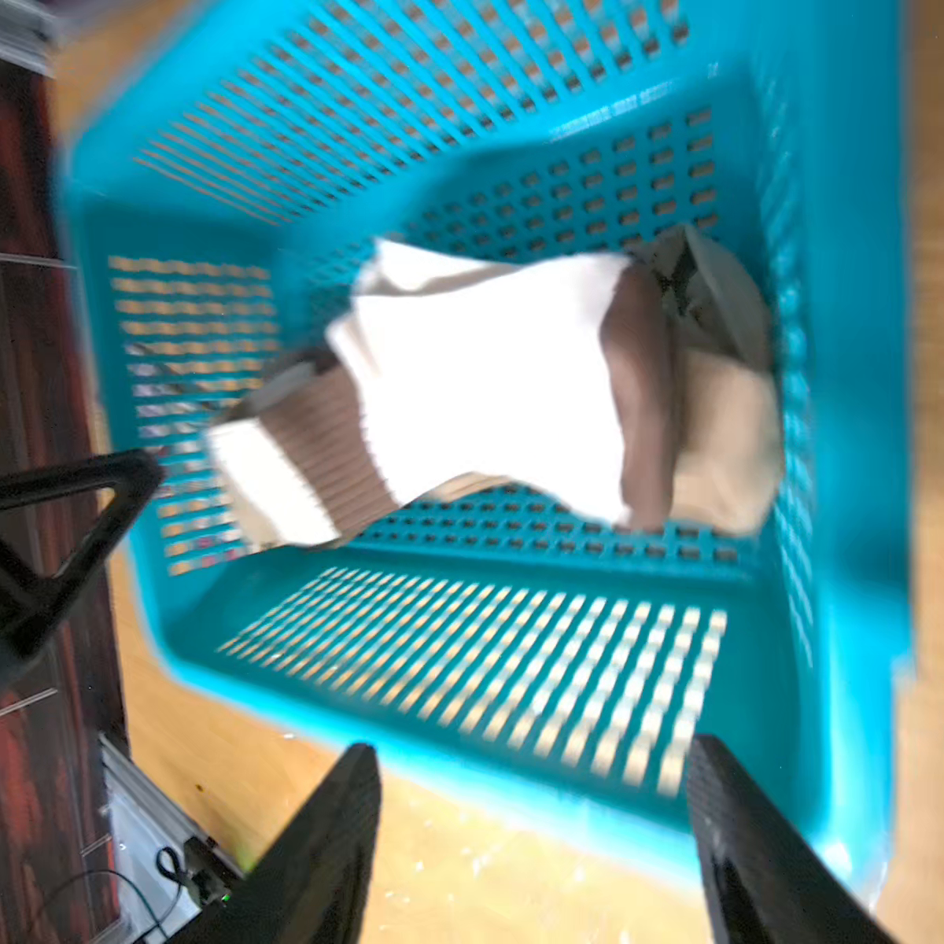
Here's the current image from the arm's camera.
To slide the basket at column 832, row 407 toward the centre of the photo, which side of it should I push, right or left?
right
Quick one: tapping the banded socks at column 476, row 368 to move it farther from the tan sock at column 729, row 443. left or right side, as seen in the image?
right
If you edit the photo so the tan sock at column 729, row 443 and the banded socks at column 476, row 368 trade places, would the banded socks at column 476, row 368 then be on the left or right of the tan sock at column 729, row 443?
right
